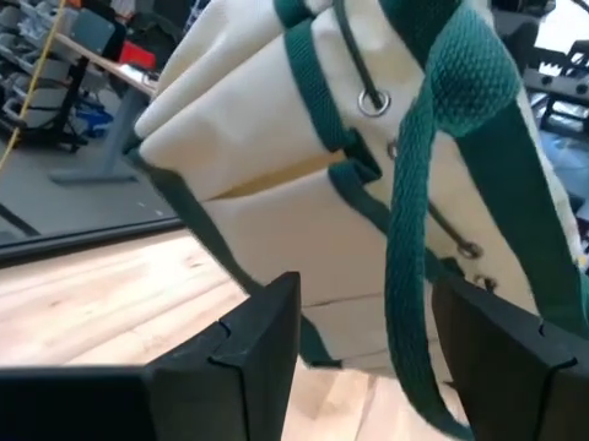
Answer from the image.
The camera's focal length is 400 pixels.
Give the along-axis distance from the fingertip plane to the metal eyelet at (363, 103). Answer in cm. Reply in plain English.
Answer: 3.4 centimetres more.
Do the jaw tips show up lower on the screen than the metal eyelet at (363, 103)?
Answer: Yes.
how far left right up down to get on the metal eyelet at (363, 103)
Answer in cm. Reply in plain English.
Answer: Slide 0.1 centimetres to the left and 4.8 centimetres up.
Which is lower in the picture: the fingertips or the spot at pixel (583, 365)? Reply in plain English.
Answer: In the picture, the spot at pixel (583, 365) appears lower than the fingertips.
